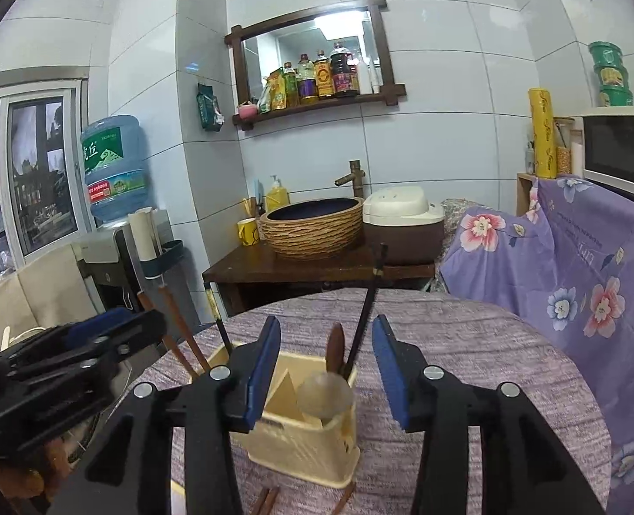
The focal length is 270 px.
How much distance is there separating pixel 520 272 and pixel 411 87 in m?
0.839

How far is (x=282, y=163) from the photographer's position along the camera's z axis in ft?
3.841

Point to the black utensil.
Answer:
(365, 317)

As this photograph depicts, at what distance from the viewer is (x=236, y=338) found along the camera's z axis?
1.705ft

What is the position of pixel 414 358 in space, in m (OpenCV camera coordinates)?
(0.036, 0.037, 0.088)

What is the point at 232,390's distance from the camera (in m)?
0.077

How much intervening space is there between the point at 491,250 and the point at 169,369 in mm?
816

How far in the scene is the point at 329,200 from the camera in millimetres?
1086

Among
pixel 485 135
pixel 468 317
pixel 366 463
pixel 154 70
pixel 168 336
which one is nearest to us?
pixel 168 336

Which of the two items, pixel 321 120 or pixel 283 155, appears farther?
pixel 283 155

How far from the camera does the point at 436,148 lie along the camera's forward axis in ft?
3.214

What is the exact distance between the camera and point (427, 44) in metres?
0.799

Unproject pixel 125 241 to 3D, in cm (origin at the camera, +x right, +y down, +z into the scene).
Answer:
(-64.9, -5.1, 73.4)

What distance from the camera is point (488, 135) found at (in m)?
0.890

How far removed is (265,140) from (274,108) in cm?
18.0

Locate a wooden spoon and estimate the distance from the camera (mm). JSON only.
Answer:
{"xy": [337, 348], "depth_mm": 203}

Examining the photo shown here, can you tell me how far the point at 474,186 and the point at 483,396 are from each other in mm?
1177

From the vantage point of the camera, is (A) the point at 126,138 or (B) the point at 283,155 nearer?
(A) the point at 126,138

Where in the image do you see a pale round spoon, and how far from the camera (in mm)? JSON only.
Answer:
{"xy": [326, 393], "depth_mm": 147}

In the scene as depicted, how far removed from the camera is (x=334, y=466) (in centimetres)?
19.0
